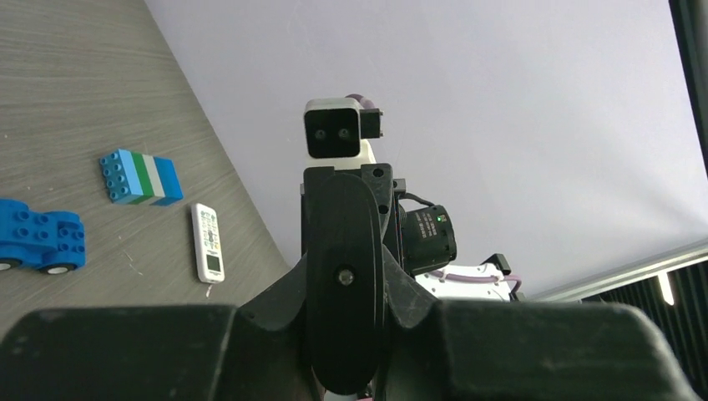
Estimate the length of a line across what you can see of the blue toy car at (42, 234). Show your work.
Actual span: about 5.5 cm
Edge pixels: (39, 270), (44, 213)
Span in the image = sqrt((44 - 39)^2 + (270 - 213)^2) = 57 px
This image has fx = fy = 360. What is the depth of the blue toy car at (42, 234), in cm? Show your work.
Distance from the camera = focal length * actual span / span in the image = 360 * 5.5 / 57 = 34.7 cm
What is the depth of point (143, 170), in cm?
49.1
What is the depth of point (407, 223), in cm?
33.6
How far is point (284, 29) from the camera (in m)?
0.743
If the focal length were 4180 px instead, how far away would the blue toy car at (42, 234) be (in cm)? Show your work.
Distance from the camera = focal length * actual span / span in the image = 4180 * 5.5 / 57 = 403.3 cm
